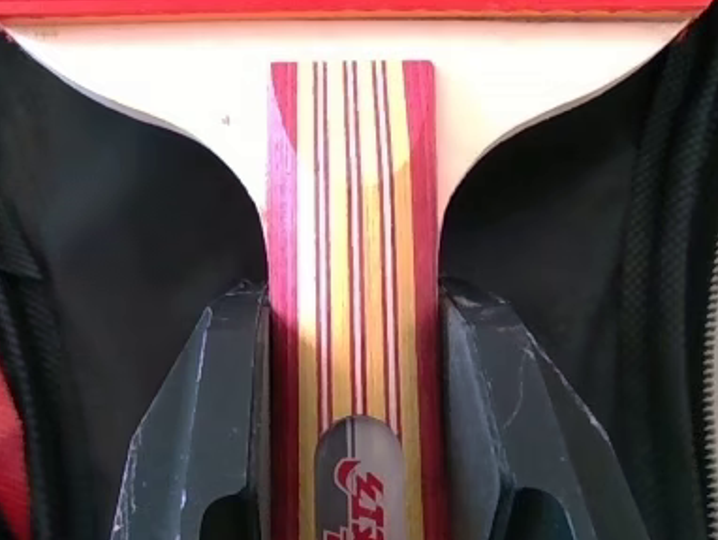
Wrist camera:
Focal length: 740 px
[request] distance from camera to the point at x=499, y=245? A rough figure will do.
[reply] 13 cm
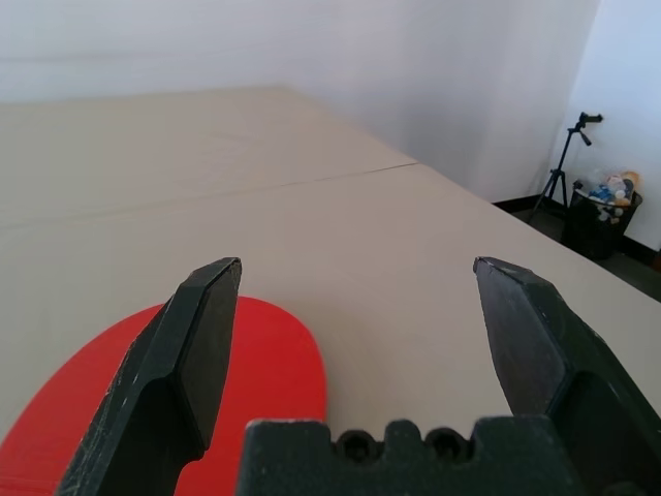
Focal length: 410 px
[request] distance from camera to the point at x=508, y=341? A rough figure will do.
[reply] 10 cm
